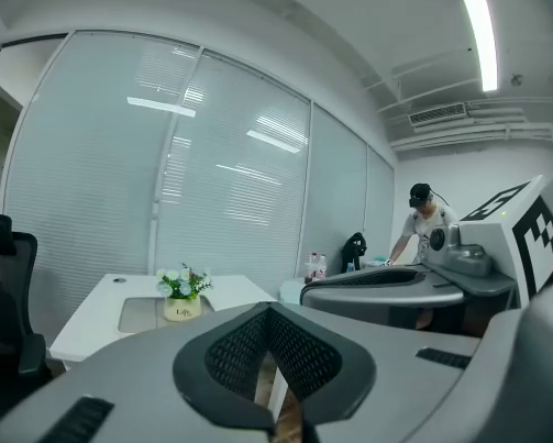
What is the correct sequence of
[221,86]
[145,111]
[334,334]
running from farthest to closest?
[221,86] → [145,111] → [334,334]

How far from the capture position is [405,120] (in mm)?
2355

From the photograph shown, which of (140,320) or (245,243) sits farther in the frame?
(245,243)

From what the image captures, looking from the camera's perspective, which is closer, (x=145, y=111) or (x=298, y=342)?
(x=298, y=342)

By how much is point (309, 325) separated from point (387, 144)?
342.7 cm

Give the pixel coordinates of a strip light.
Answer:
[483, 36]

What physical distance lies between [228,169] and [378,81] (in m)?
2.74

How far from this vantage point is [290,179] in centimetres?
136.2

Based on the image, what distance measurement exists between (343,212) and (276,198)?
35.27 inches

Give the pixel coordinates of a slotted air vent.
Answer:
[435,114]

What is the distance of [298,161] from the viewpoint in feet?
4.58

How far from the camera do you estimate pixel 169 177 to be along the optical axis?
87.2cm

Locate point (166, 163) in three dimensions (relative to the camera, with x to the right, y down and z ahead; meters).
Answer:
(-0.654, -0.351, 0.845)

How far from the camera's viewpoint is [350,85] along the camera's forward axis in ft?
6.20

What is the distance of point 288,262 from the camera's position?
4.589ft

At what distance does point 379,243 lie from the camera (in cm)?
239.1

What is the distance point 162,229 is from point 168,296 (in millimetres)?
613

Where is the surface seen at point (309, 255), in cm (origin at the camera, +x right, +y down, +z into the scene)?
(30.9, 31.8, 152.4)

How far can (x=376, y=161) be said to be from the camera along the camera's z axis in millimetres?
2261
